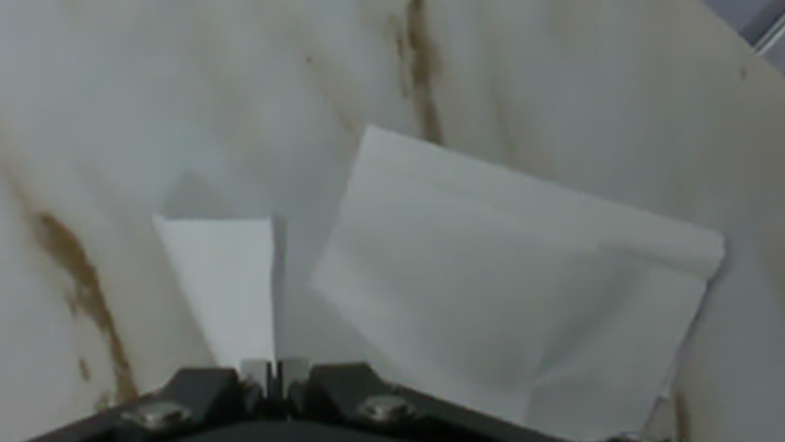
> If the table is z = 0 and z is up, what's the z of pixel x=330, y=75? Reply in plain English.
Relative to the table, the height of pixel x=330, y=75 is 0.0 centimetres.
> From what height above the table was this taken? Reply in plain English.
The camera is 41.7 centimetres above the table.
